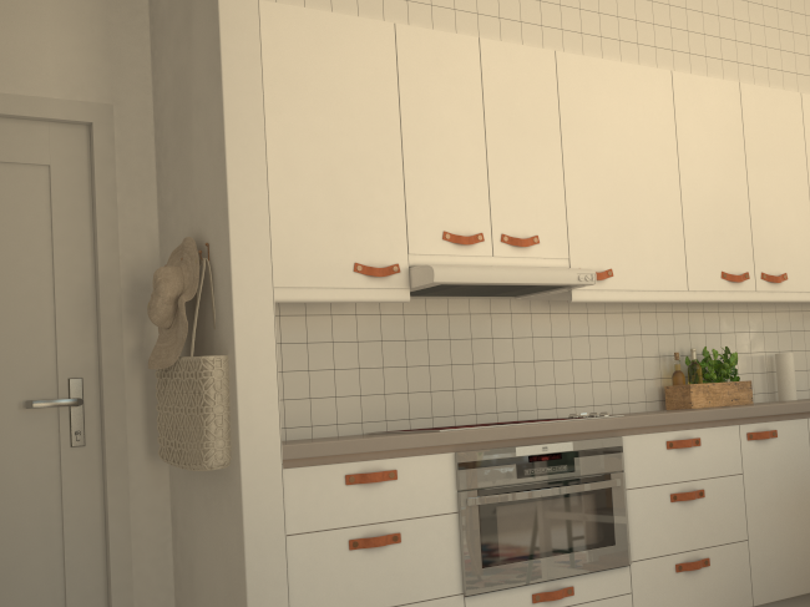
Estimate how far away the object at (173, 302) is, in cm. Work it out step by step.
Edge pixels: (184, 238), (162, 369)
True size ≈ 39.1 cm
Size in the image = √((184 - 162)² + (369 - 238)²) = 133 px
Focal length ≈ 1110 px
Distance = focal length · true size / size in the image = 1110 · 39.1 / 133 = 326.3 cm
